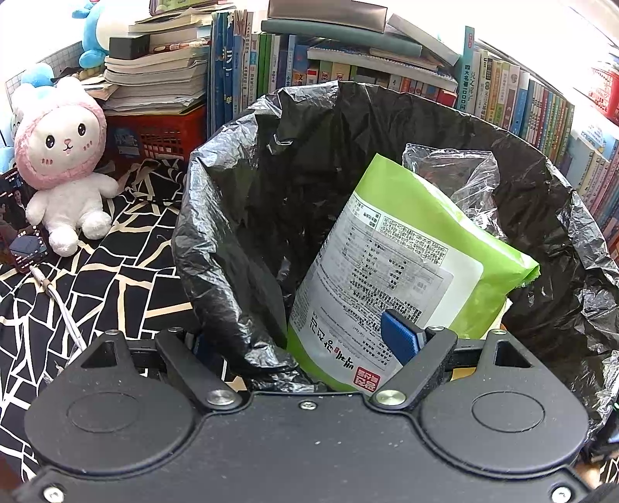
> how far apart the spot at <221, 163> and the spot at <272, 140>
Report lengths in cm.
About 7.4 centimeters.
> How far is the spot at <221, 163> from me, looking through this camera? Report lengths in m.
0.123 meters.
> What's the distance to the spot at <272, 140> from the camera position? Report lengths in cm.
Maybe 18.7 centimeters.
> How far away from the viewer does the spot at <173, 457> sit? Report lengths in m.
Maybe 0.038 meters.
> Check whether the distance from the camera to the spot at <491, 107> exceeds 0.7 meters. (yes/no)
no
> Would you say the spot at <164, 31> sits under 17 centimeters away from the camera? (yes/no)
no
